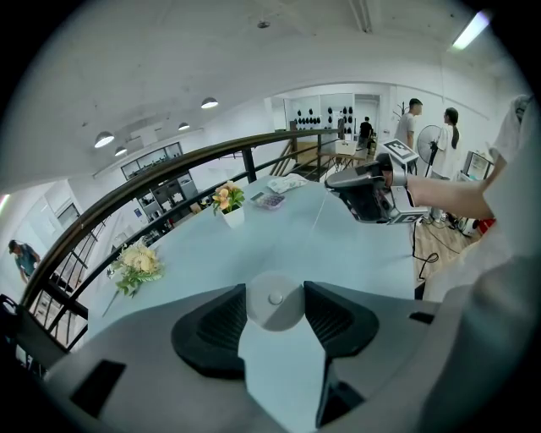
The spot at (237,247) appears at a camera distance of 14.2 in.
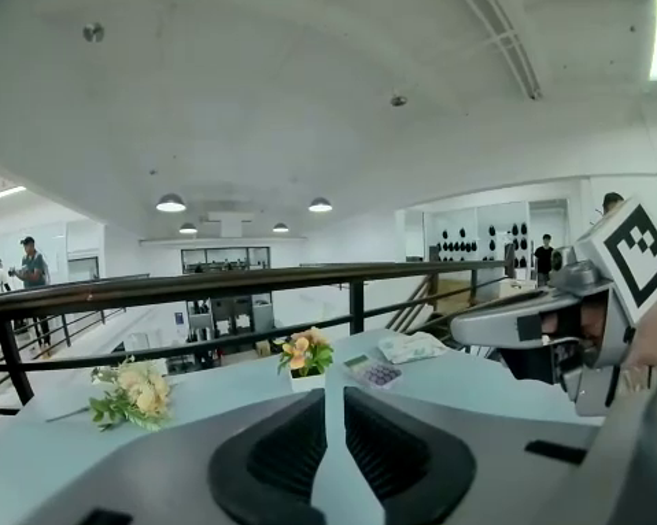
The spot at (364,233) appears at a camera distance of 202.7 in.
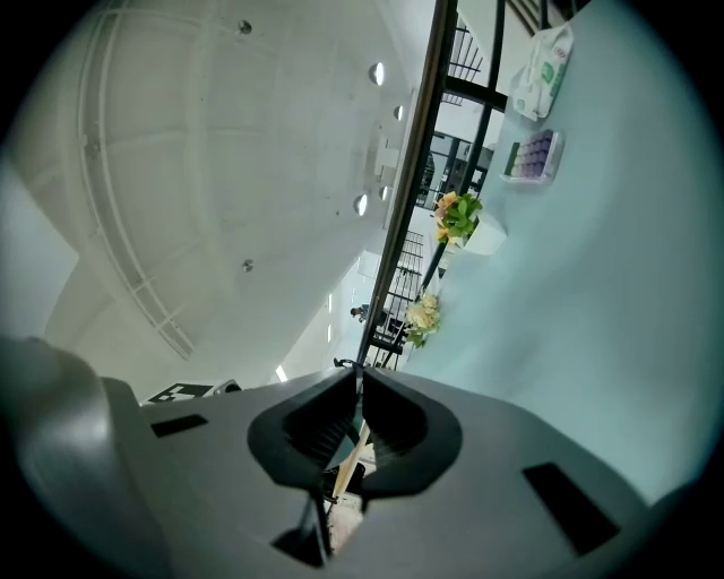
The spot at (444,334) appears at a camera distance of 17.0 in.
